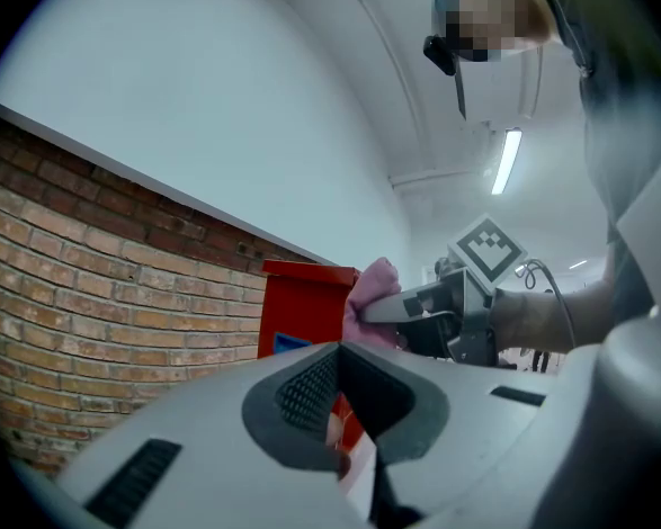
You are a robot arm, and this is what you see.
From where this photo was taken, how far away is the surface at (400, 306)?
155 millimeters, roughly.

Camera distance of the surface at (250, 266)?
It's about 647 millimeters away.

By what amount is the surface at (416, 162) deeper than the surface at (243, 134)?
Something like 1524 millimeters.

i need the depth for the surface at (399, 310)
Somewhere near 155 millimeters.

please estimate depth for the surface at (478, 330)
124 millimeters or so.

